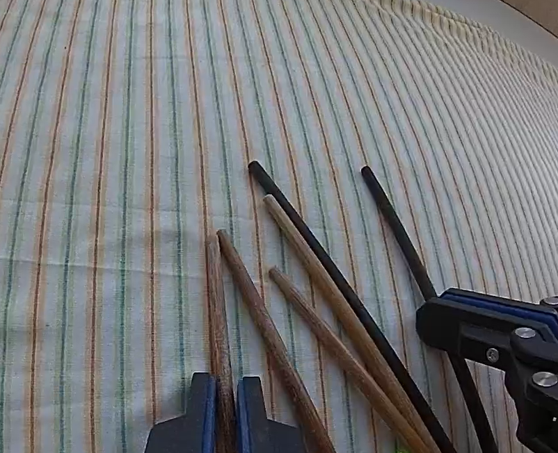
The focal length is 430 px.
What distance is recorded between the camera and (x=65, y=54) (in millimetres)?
162

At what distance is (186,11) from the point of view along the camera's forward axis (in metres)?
0.201

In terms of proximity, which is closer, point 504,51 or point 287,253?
point 287,253

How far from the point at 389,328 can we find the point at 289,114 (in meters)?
0.100

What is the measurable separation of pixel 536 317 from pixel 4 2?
0.273 metres

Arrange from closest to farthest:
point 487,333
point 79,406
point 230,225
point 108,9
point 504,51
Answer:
point 79,406
point 487,333
point 230,225
point 108,9
point 504,51

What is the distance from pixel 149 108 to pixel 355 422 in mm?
140

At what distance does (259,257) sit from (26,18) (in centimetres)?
16.2

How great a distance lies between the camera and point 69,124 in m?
0.146

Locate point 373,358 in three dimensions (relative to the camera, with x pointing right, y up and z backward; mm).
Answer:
(34, -45, -142)

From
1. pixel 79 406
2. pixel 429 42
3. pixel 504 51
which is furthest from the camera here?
pixel 504 51

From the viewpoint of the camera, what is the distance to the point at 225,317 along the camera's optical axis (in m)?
0.133

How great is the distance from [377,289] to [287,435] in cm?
8.1

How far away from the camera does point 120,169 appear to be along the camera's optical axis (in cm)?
14.5

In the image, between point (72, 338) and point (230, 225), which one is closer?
point (72, 338)

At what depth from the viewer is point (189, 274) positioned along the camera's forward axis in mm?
136

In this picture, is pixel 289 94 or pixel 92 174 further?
pixel 289 94

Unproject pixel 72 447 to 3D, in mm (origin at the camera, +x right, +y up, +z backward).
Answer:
(-57, -61, -98)

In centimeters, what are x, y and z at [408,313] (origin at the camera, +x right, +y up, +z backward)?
(5.1, -3.3, -16.0)

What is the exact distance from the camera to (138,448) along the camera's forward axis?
0.344ft

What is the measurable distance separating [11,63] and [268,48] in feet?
0.402

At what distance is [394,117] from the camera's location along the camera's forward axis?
214 mm

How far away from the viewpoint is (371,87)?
0.719 feet
